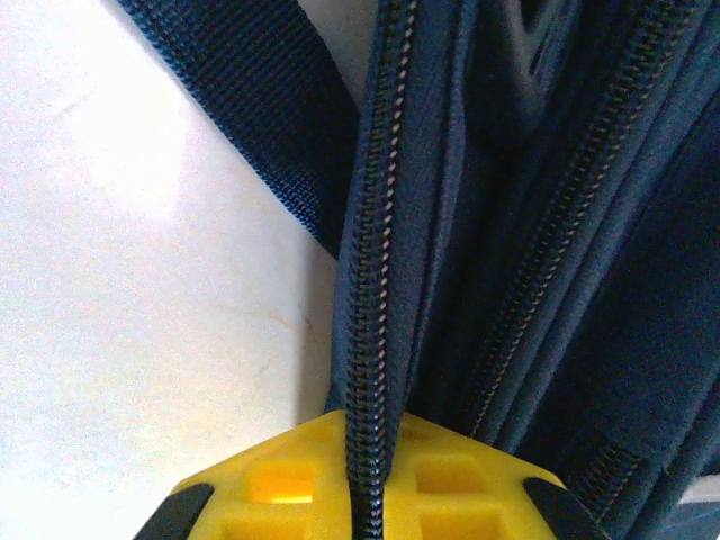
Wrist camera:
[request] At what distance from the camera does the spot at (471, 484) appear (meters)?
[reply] about 0.068 meters
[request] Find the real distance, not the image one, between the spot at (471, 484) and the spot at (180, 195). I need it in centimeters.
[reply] about 6.6 centimeters
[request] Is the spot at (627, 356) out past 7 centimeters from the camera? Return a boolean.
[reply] true
